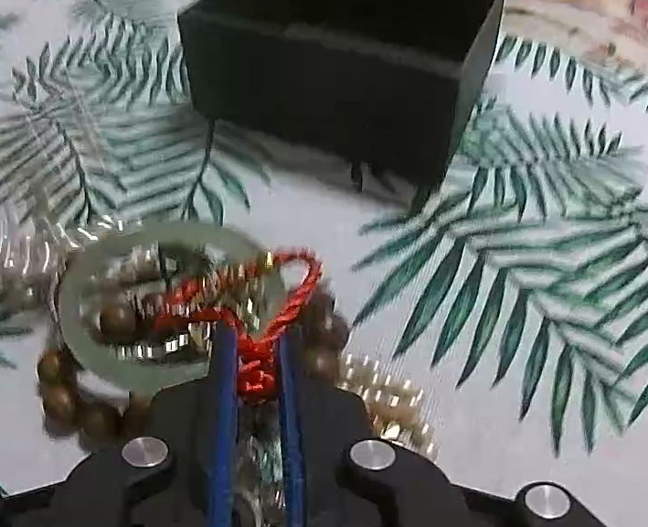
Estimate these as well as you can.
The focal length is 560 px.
Question: Is point <212, 516> less than 20 centimeters from the camera?
a) Yes
b) No
Answer: a

Question: between point <124, 79> and point <225, 521> which is further from camera
a) point <225, 521>
b) point <124, 79>
Answer: b

Question: How far apart, point to point, are point <212, 516> and point <407, 148>?
a) 10.4 centimeters
b) 3.4 centimeters
c) 18.3 centimeters
d) 5.9 centimeters
Answer: c

Question: Point <53, 421> — depth?
a) 16.4 centimeters
b) 4.8 centimeters
c) 30.3 centimeters
d) 8.9 centimeters
Answer: a

Question: is point <117, 59> nearer to camera compared to point <364, 168>
a) Yes
b) No
Answer: b

Question: the camera and point <407, 148> less than 40 centimeters apart?
a) Yes
b) No
Answer: a

